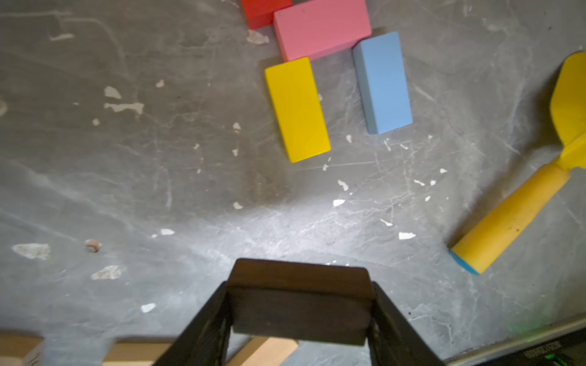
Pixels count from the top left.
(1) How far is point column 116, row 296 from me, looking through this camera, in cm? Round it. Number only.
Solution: 15
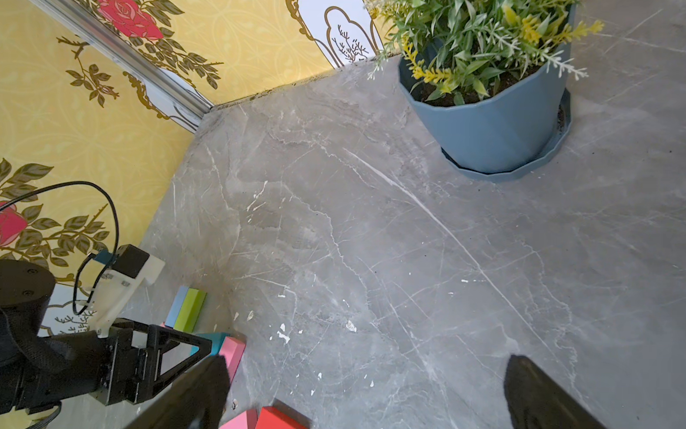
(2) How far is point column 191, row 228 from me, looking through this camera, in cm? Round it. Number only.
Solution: 61
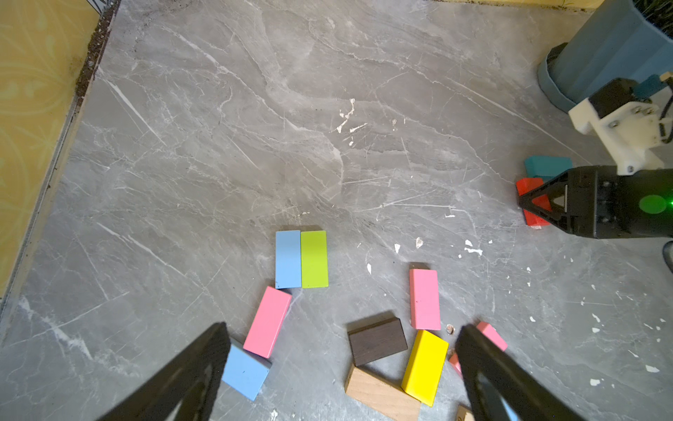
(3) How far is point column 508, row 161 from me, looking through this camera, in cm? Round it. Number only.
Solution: 35
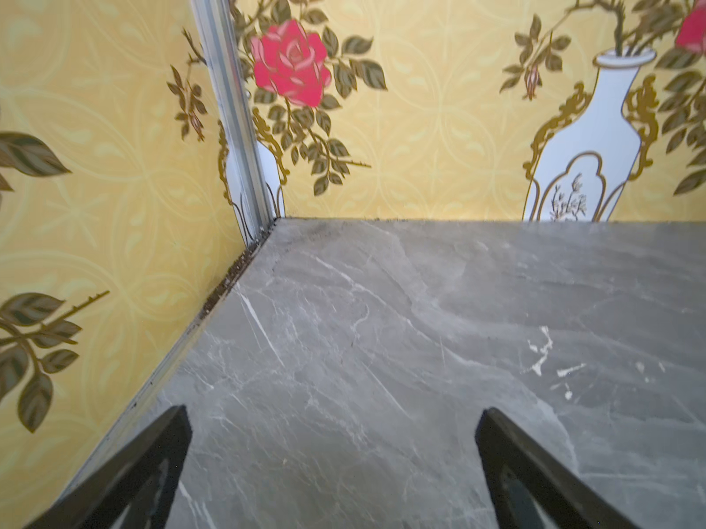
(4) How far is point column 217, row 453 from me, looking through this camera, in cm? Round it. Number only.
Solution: 23
